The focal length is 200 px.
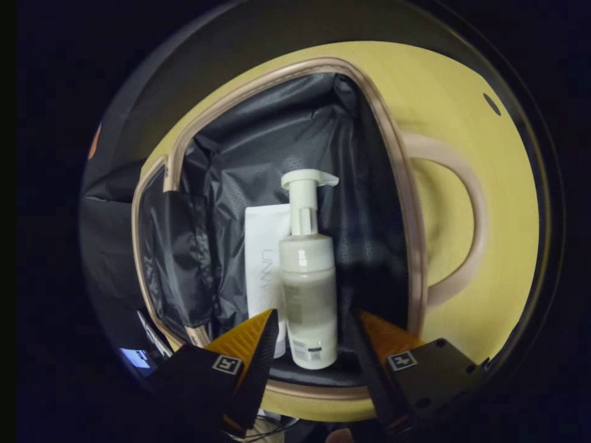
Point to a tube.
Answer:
(261, 258)

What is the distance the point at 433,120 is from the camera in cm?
19.0

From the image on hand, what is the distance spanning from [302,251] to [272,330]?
2.54 inches

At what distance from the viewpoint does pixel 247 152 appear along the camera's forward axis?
0.791ft

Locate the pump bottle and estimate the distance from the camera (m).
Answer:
(308, 289), 0.130 m

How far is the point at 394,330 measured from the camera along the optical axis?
0.089 metres

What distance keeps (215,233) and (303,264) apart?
0.551 feet

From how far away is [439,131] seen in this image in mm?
186

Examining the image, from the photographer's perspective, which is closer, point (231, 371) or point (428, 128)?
point (231, 371)

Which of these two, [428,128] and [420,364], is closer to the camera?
[420,364]

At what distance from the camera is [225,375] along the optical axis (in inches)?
2.08

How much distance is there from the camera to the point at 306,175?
14.6 centimetres

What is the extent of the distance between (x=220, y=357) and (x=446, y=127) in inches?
13.02

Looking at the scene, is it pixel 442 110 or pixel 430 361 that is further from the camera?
pixel 442 110

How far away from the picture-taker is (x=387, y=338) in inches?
3.23

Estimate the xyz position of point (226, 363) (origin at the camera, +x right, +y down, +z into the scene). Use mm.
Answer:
(-31, 66, 61)

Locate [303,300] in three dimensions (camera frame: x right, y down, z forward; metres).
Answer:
(0.005, 0.062, 0.130)

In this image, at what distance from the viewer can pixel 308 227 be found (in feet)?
0.455

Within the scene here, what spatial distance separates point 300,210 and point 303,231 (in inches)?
0.67
